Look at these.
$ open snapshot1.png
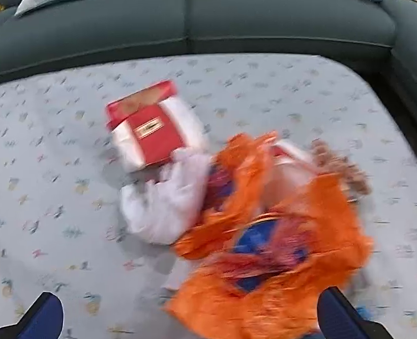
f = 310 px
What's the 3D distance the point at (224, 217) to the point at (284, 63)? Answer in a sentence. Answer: The distance separating the point at (224, 217) and the point at (284, 63) is roughly 37.2 centimeters.
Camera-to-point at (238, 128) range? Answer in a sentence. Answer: Measured from the camera, the point at (238, 128) is 38.0 centimeters away.
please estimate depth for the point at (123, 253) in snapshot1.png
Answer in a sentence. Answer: From the lens, the point at (123, 253) in snapshot1.png is about 27.1 centimeters away.
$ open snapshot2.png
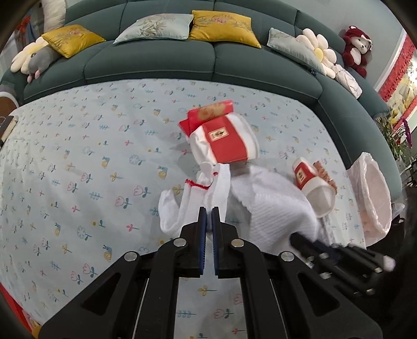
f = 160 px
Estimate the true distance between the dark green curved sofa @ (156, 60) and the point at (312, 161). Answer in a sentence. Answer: Taking depth into account, the dark green curved sofa @ (156, 60) and the point at (312, 161) are 74.2 centimeters apart.
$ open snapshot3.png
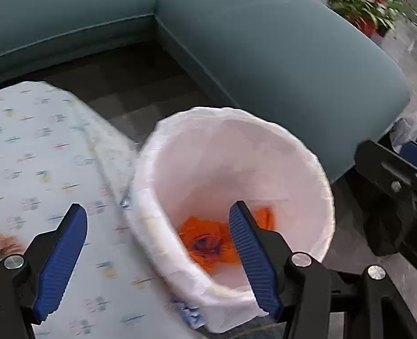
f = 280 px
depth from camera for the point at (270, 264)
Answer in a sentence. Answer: From the viewpoint of this photo, the point at (270, 264) is 8.6 centimeters away.
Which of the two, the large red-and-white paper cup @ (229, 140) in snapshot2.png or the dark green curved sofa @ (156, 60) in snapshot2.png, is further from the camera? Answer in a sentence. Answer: Out of the large red-and-white paper cup @ (229, 140) in snapshot2.png and the dark green curved sofa @ (156, 60) in snapshot2.png, the one further from the camera is the dark green curved sofa.
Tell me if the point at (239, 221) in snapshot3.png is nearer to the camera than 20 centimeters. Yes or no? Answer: Yes
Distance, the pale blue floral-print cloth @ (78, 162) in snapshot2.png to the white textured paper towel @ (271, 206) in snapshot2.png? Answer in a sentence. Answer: The vector from the pale blue floral-print cloth @ (78, 162) in snapshot2.png to the white textured paper towel @ (271, 206) in snapshot2.png has a length of 28.8 centimeters.
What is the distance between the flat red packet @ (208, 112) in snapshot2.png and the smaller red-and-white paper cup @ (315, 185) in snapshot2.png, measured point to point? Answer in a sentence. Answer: From the flat red packet @ (208, 112) in snapshot2.png to the smaller red-and-white paper cup @ (315, 185) in snapshot2.png it is 18.5 centimeters.
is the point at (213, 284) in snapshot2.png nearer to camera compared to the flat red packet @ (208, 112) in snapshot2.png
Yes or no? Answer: Yes
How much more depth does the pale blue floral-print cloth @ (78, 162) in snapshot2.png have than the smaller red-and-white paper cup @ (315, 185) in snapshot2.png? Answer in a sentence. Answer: The distance from the camera to the pale blue floral-print cloth @ (78, 162) in snapshot2.png exceeds that to the smaller red-and-white paper cup @ (315, 185) in snapshot2.png by 3.3 centimeters.
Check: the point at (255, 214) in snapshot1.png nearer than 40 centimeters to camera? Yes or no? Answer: Yes
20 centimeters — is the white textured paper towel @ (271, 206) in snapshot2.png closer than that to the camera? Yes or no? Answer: Yes
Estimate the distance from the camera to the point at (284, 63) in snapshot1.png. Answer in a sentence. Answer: The picture puts the point at (284, 63) in snapshot1.png at a depth of 49.0 centimeters.
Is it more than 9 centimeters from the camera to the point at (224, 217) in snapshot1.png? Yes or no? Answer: Yes
